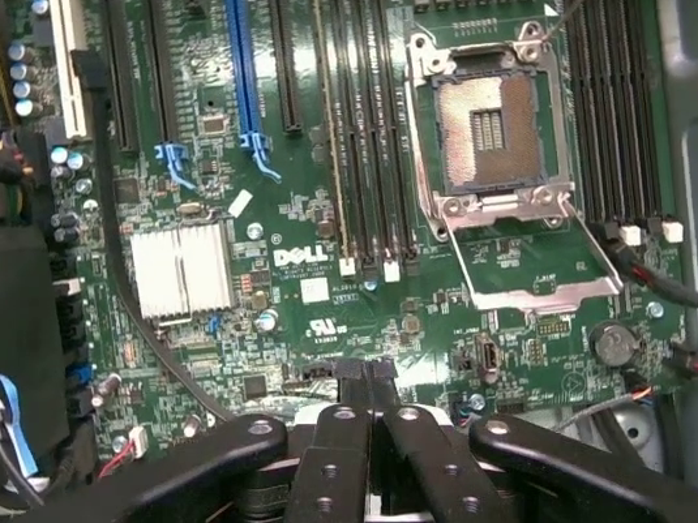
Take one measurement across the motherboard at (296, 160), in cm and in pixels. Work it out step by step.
Physical size ≈ 30.9 cm
Endpoints: (55, 187), (664, 119)
Size in pixels = sqrt((664 - 55)^2 + (187 - 119)^2) = 613 px
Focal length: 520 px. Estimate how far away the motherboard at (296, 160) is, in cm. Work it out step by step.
Distance from the camera = focal length * physical size / size in pixels = 520 * 30.9 / 613 = 26.2 cm
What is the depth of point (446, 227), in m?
0.24
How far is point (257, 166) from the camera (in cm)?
25.6
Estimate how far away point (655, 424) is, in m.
0.28
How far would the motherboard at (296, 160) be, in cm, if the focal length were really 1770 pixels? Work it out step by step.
Distance from the camera = focal length * physical size / size in pixels = 1770 * 30.9 / 613 = 89.2 cm
